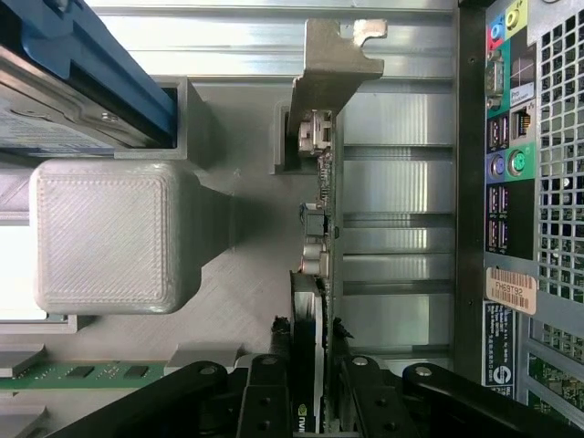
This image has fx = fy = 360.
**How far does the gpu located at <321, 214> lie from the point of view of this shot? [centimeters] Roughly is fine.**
Approximately 14 cm

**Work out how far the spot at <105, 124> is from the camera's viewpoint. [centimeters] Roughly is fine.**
Approximately 12 cm

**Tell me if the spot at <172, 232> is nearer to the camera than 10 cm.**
Yes

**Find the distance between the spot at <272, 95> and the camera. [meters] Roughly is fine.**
Approximately 0.21 m

